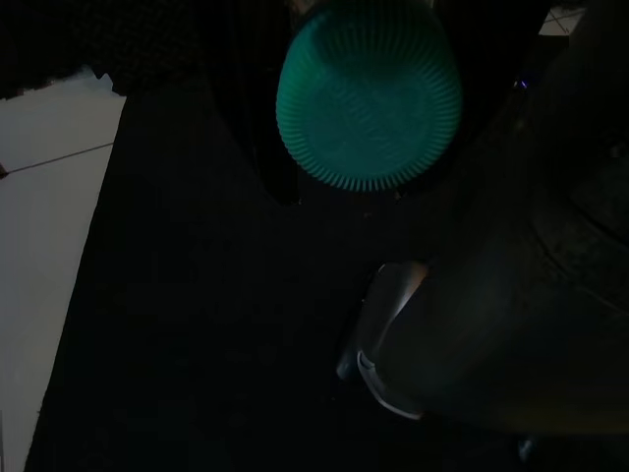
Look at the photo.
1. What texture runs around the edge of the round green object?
Fine raised ridges
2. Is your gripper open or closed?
It's too dark to tell for sure whether my gripper is open or closed.
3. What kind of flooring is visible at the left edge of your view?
White tiles
4. Please compare the point at (183, 321) and the green ribbed cap near (369, 94) and say which is nearer to the camera.
The green ribbed cap near (369, 94).
